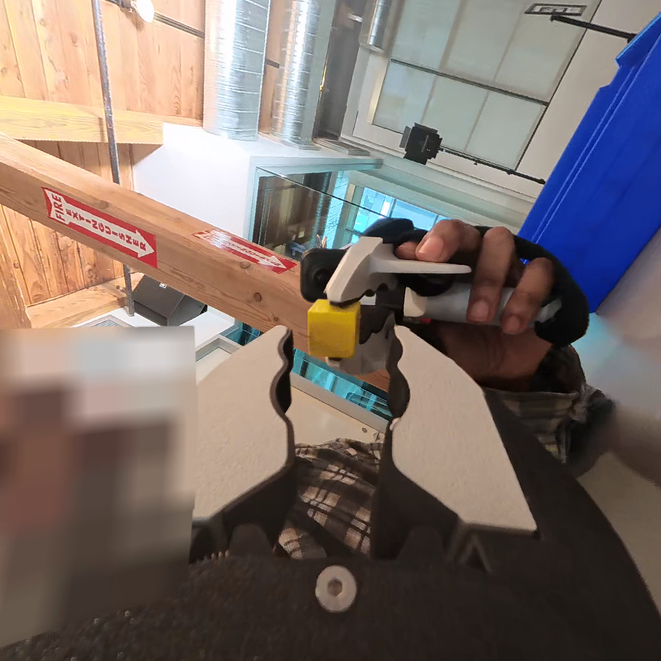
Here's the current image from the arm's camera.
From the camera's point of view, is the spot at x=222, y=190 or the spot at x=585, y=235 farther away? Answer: spot at x=222, y=190
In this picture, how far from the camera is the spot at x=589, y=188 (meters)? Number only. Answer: 0.36
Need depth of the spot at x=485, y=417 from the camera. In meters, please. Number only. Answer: 0.08
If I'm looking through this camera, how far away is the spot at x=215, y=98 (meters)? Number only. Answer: 2.57
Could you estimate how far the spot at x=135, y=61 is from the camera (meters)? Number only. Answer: 2.51
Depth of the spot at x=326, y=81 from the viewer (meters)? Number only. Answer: 4.17
